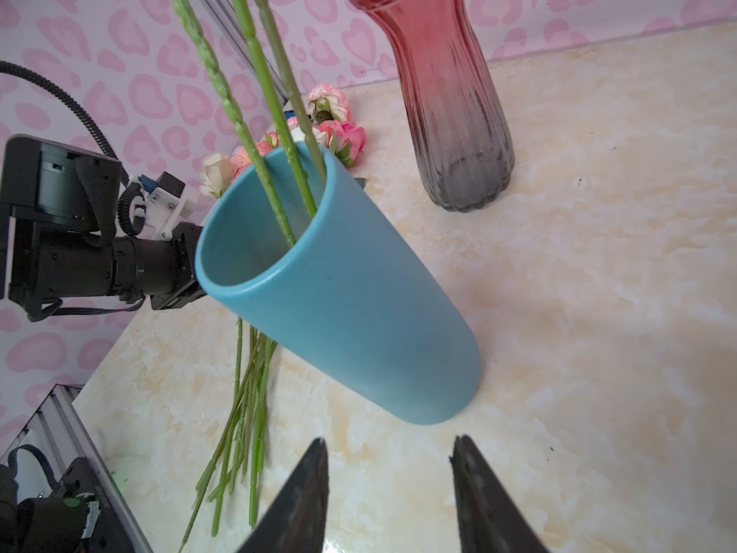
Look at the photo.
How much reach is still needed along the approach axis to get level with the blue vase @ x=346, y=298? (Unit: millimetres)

Roughly 44 mm.

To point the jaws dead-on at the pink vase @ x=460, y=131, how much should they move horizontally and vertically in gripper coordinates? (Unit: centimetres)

Right by 6.9 cm; up by 7.2 cm.

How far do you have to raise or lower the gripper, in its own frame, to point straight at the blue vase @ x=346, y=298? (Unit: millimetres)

Up by 25 mm.

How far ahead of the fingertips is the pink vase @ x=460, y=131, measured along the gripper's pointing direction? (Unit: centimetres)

Roughly 24.2 cm.

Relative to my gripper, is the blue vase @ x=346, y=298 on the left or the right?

Left.

